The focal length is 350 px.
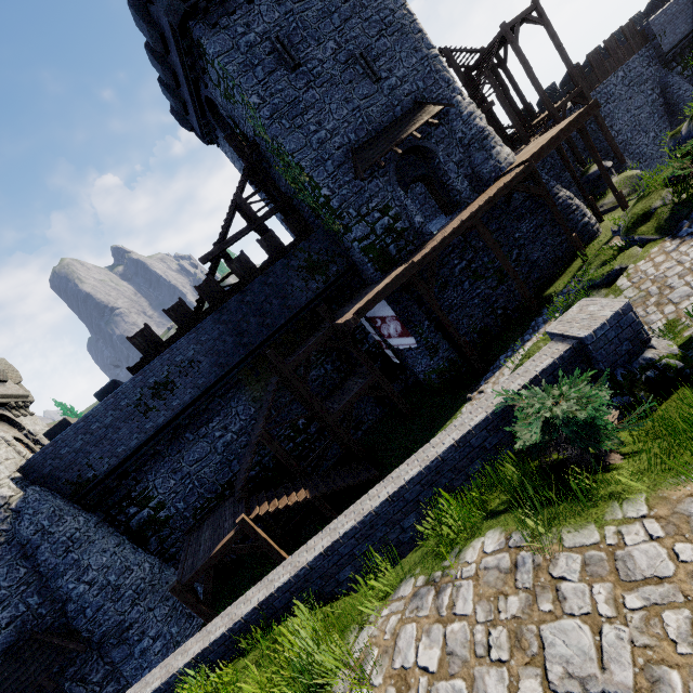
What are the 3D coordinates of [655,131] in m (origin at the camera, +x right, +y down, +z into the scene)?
(23.35, -16.23, 26.17)

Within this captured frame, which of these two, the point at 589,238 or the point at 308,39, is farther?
the point at 589,238

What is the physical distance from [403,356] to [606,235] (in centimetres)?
1228

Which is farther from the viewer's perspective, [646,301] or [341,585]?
[646,301]

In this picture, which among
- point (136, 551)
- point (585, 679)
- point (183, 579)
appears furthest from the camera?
point (136, 551)

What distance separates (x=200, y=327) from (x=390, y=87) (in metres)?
15.1

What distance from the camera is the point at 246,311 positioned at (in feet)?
57.5

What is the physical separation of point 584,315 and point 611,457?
9.61 ft

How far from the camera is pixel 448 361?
17.0 meters

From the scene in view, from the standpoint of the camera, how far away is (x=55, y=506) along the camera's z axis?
13.9 metres

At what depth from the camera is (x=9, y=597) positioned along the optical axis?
42.2 feet

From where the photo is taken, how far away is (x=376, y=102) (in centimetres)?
1706

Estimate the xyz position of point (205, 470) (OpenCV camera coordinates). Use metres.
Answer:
(-7.05, 6.19, 17.30)

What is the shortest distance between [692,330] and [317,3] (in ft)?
65.4

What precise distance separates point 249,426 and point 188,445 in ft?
9.77

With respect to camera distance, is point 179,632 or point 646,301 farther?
point 179,632

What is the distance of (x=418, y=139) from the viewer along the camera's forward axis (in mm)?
16828

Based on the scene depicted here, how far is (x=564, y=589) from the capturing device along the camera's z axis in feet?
10.5

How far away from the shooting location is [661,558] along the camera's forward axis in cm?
291

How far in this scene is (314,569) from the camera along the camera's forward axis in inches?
241

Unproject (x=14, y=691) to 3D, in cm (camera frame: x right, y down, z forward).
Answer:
(-1160, 1205, 1211)

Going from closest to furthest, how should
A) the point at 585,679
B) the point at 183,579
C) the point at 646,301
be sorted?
the point at 585,679, the point at 646,301, the point at 183,579

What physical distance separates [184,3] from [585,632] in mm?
22111
